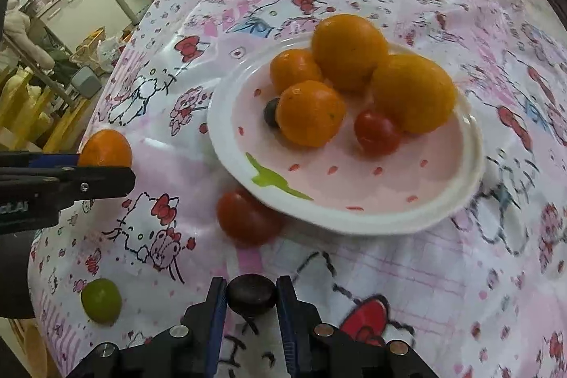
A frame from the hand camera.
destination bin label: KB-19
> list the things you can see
plate, orange fruits, red tomato-like fruits, green round fruit, dark round fruits, tablecloth, black grippers
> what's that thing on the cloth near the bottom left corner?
a small green round fruit, maybe a lime
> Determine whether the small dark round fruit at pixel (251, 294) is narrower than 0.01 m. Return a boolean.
false
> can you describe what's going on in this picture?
a black gripper is holding a small dark round item over a table with a hello kitty style tablecloth. a white-rimmed pink plate holds orange fruits, a red tomato-like one and a small dark one, and a few more round items sit around the table. another black gripper with an orange item near it is at the left edge.
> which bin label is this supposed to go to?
it should go to the bin labeled KB-19.
